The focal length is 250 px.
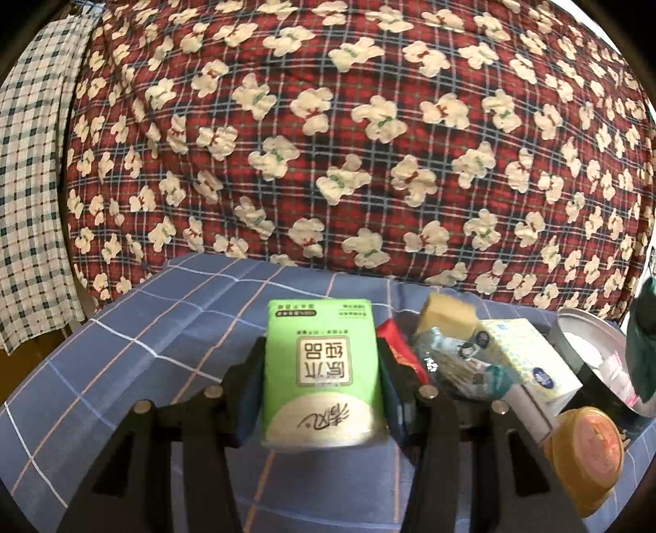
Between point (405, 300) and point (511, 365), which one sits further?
point (405, 300)

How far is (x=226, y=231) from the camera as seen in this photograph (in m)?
0.444

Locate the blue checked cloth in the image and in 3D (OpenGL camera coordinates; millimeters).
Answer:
(164, 328), at (-178, -55, -243)

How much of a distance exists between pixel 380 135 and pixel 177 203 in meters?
0.399

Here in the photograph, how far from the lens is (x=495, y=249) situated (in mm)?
361

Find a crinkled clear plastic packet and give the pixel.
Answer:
(451,361)

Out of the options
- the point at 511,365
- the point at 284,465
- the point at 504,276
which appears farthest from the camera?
the point at 504,276

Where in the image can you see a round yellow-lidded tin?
(591, 447)

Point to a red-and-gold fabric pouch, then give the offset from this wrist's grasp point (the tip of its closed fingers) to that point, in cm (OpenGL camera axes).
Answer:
(400, 349), offset (6.2, -1.9, -5.3)

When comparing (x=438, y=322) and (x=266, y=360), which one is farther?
(x=438, y=322)

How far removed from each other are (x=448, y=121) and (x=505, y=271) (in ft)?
0.952

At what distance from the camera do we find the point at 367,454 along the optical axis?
0.150 metres

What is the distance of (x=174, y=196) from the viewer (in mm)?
424

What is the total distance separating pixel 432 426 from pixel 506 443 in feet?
0.083

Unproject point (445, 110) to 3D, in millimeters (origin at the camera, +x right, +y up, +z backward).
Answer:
(181, 247, -269)

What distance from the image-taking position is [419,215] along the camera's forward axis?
0.354 m

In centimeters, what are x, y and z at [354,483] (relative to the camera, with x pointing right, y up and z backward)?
(2.3, -13.8, -12.8)

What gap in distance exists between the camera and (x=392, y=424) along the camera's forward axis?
77mm

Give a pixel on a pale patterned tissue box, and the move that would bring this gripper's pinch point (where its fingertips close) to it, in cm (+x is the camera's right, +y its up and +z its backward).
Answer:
(529, 361), offset (20.1, -4.3, -3.9)

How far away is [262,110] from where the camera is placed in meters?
0.308

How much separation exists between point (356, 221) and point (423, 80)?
0.822 ft

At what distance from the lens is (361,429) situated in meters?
0.083

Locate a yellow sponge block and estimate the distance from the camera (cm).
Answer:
(449, 318), 24.4 cm
